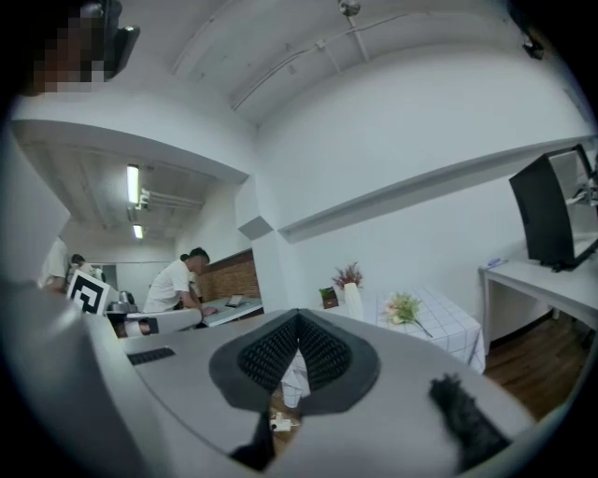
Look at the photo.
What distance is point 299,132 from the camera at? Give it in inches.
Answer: Approx. 50.8 in
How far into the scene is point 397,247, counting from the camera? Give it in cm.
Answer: Approx. 93.5 cm
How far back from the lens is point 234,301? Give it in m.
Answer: Approx. 1.514 m
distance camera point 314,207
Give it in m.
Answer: Approx. 1.169 m
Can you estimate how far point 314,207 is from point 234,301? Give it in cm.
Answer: Approx. 140.4 cm
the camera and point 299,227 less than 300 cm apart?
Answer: Yes
